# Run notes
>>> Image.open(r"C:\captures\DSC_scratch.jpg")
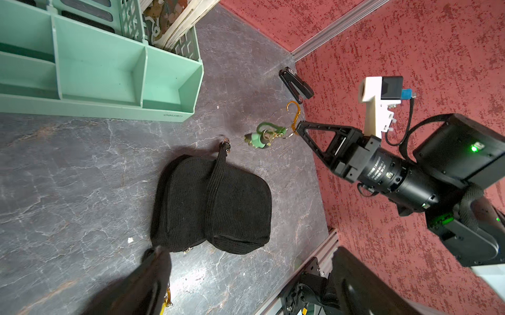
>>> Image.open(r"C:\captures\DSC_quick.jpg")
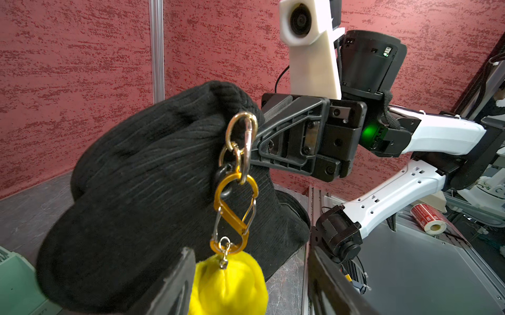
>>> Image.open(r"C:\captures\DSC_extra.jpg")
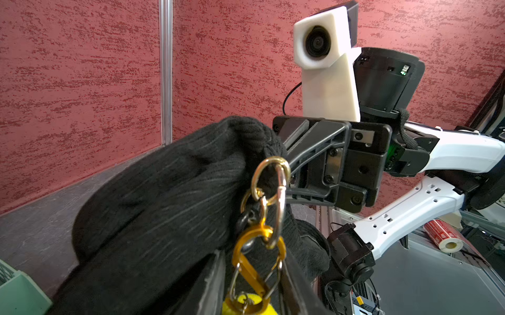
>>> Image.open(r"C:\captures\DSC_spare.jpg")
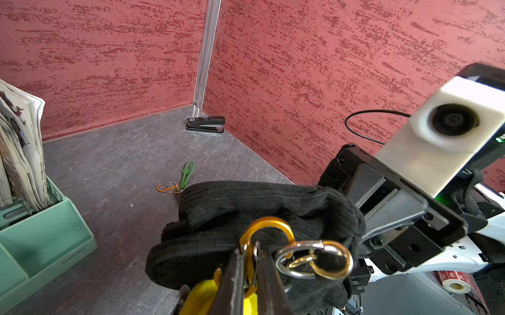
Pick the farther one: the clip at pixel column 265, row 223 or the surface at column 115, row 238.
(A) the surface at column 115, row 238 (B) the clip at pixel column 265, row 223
(A)

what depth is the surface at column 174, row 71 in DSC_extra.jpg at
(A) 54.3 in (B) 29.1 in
(B)

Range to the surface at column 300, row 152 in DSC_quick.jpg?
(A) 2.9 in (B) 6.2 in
(B)

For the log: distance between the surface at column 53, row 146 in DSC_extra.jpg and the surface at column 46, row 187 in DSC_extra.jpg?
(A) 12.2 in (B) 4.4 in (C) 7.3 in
(B)

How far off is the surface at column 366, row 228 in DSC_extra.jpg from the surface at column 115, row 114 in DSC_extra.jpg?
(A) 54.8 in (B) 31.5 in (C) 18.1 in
(B)

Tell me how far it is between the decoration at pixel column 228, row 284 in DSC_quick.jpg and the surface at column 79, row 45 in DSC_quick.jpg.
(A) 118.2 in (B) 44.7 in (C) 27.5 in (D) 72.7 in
(C)

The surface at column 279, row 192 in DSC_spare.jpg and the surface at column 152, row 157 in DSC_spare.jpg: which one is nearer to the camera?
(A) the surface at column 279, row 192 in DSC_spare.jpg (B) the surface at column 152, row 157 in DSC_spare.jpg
(A)

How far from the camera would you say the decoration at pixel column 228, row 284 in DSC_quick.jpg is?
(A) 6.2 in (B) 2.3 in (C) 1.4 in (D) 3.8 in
(D)

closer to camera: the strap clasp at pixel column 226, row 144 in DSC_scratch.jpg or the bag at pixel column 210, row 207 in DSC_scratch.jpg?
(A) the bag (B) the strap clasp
(A)

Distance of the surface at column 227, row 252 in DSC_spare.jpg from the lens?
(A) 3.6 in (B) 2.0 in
(A)

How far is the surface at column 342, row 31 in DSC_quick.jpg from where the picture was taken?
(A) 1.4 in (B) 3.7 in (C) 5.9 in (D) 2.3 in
(C)

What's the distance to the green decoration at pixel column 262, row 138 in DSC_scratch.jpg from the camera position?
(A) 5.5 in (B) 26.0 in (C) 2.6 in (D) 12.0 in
(D)

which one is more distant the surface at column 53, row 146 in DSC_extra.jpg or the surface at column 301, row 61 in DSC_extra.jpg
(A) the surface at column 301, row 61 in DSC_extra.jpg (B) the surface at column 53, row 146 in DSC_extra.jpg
(B)

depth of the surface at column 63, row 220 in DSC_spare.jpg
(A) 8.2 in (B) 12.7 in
(B)

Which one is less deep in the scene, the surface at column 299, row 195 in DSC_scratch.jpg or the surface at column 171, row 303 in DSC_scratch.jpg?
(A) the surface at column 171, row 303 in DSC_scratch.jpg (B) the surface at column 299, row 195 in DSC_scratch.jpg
(A)

